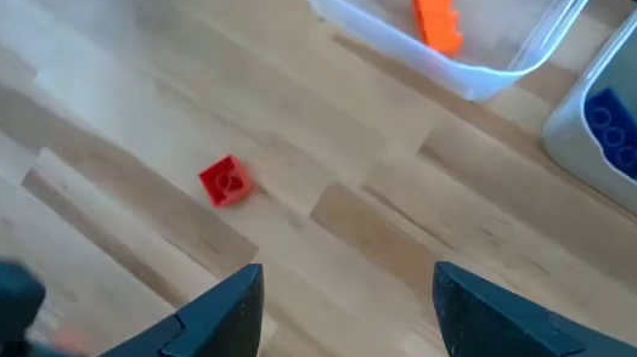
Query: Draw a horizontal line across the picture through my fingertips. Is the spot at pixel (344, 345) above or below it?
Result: below
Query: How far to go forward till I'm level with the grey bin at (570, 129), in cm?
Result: 15.0 cm
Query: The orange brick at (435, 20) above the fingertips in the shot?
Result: yes
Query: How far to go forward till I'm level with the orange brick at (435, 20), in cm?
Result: 21.9 cm
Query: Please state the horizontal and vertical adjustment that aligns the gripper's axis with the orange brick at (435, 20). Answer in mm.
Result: right by 76 mm / up by 86 mm
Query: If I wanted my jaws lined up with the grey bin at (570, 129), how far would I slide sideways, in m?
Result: right by 0.147 m
